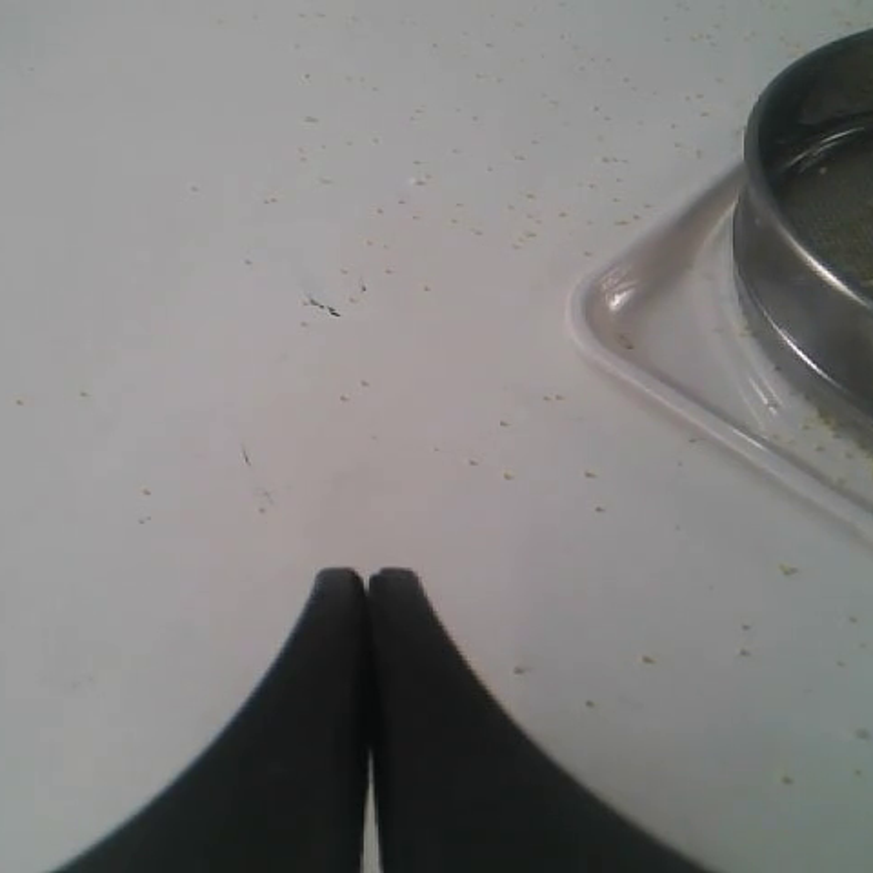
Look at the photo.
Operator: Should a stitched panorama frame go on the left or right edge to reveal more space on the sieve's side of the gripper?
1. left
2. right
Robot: 2
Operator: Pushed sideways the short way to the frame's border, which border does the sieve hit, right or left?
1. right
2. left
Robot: 1
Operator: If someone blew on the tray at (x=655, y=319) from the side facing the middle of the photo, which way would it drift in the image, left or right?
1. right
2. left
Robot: 1
